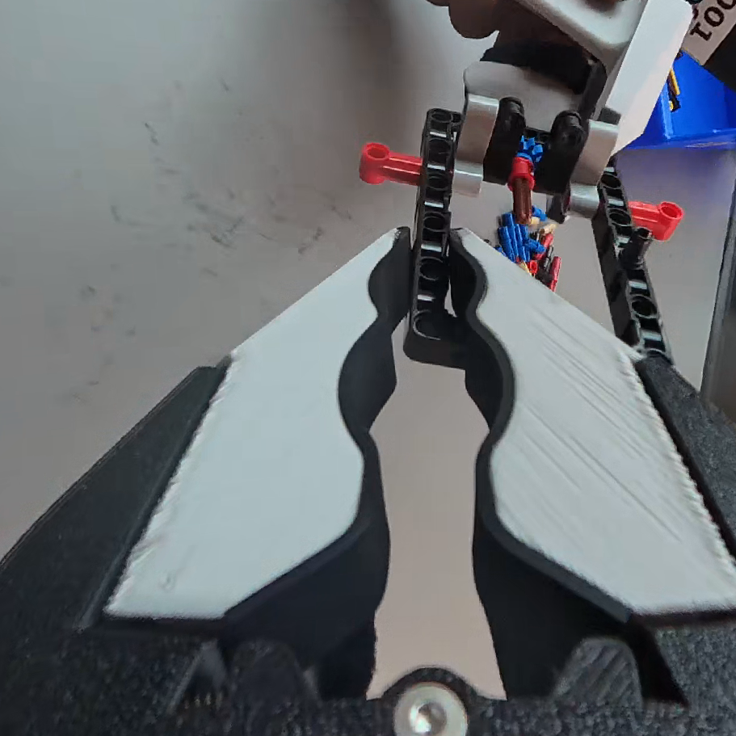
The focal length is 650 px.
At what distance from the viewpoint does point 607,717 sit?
53mm

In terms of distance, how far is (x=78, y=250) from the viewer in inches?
8.00

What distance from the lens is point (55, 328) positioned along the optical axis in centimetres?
20.0

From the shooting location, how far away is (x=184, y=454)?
0.085 meters

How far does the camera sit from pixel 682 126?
0.501 metres

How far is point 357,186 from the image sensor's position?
274 millimetres

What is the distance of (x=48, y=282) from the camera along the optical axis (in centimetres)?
19.9

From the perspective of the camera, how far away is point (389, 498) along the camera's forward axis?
0.290m

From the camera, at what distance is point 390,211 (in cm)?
28.7
